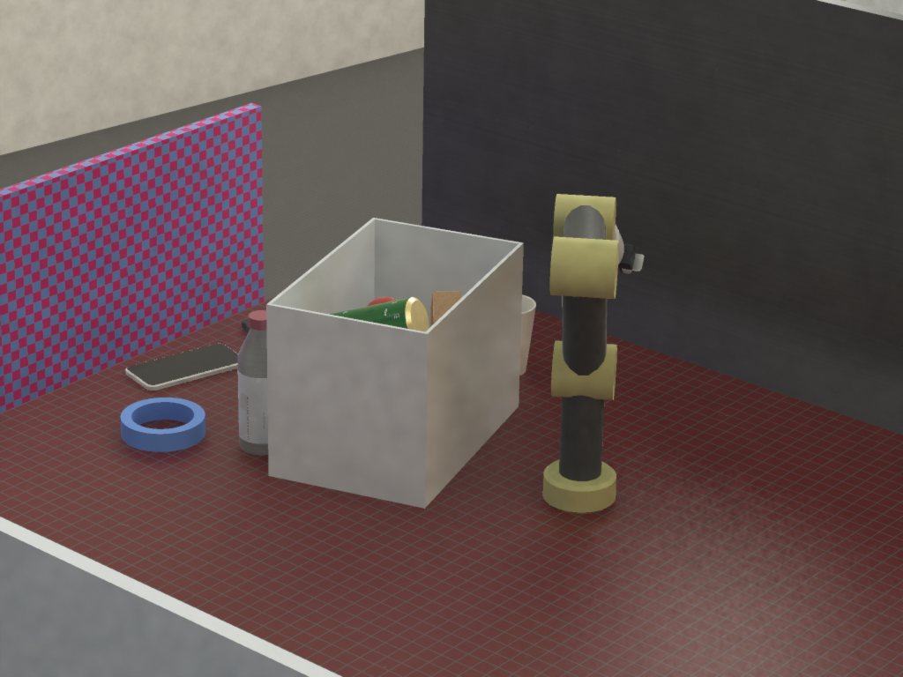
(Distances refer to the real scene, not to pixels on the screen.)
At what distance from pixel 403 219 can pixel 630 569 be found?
3335 millimetres

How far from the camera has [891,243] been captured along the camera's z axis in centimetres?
329.0

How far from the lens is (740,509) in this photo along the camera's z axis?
303.2 cm

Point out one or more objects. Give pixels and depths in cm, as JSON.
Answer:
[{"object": "phone", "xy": [183, 367], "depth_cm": 334.7}]

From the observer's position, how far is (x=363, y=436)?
9.902 feet

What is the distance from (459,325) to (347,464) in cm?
20.8

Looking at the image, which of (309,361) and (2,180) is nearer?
(309,361)

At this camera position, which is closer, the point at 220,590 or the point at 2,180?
the point at 220,590

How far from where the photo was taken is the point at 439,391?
300.2cm

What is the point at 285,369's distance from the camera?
3.025m

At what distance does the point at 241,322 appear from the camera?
3.501 m

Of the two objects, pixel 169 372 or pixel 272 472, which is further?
pixel 169 372

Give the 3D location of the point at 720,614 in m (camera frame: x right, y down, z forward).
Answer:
(0.288, 0.296, 2.810)

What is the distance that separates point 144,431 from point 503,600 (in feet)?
1.810

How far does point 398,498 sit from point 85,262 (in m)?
0.779

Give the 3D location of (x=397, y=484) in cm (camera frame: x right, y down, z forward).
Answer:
(-6.3, 16.8, 302.5)

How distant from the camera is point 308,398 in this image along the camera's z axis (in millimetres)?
3028

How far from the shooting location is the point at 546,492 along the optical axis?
9.941 ft
